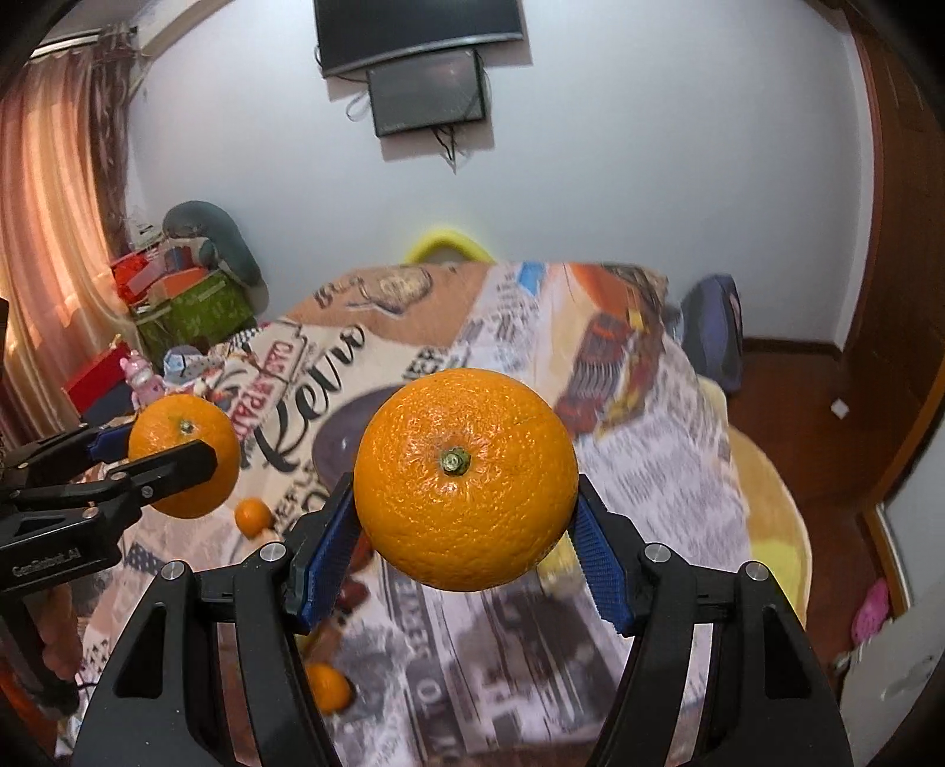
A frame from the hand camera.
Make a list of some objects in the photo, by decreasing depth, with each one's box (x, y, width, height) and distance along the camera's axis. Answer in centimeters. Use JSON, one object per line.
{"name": "yellow chair", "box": [403, 228, 93, 36], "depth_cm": 129.0}
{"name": "green bag", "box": [136, 271, 119, 97], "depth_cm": 128.7}
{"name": "dark blue backpack", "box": [681, 274, 61, 120], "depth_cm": 109.4}
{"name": "black wall-mounted box", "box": [367, 49, 120, 88], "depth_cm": 90.1}

